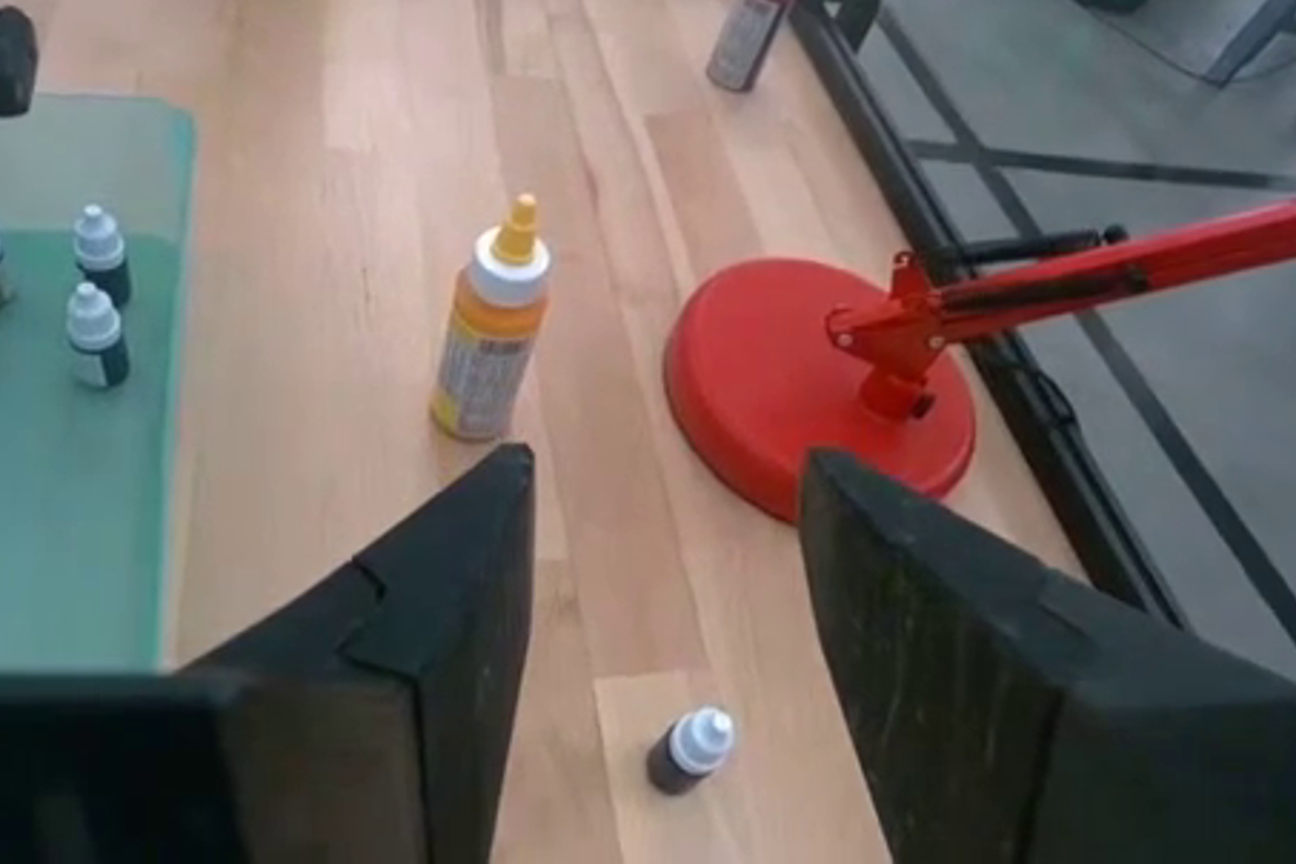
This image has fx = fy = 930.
[INFO] required jaw opening for the orange-labelled bottle: 3 cm
[INFO] estimated depth of the orange-labelled bottle: 34 cm
